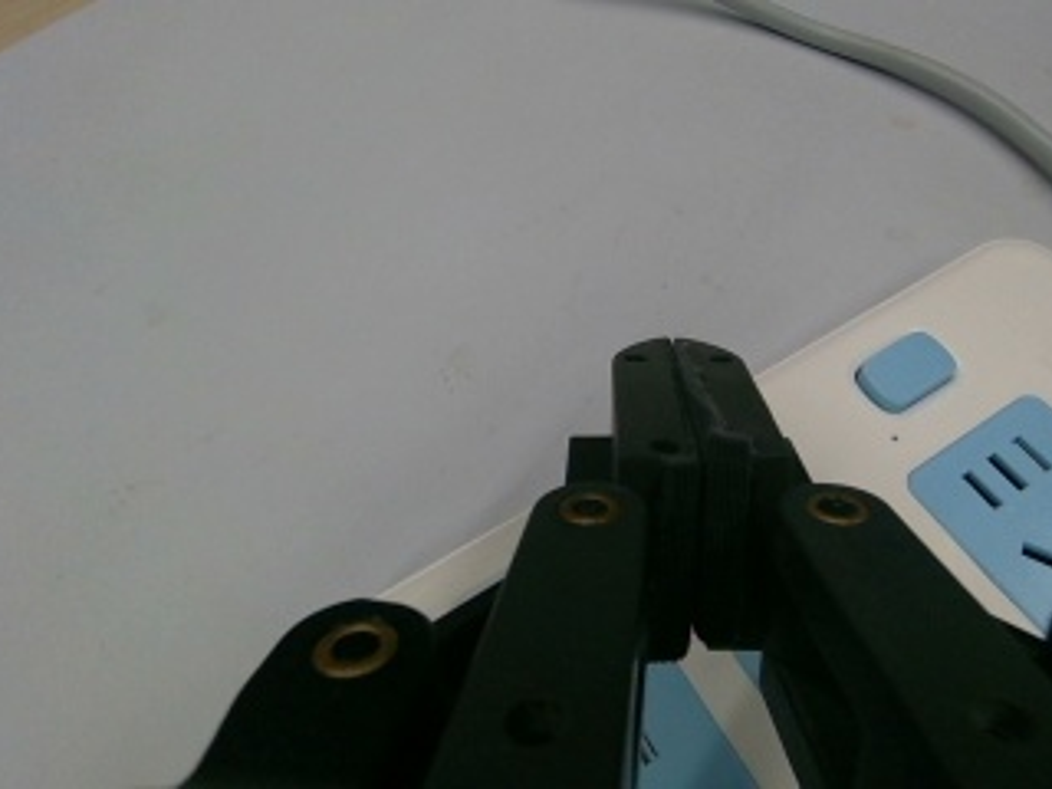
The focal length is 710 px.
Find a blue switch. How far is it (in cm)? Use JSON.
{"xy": [905, 366], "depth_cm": 13.0}
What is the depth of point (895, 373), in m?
0.130
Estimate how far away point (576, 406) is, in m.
0.161
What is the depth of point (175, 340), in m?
0.177
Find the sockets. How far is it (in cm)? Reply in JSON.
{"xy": [1050, 511], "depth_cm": 11.6}
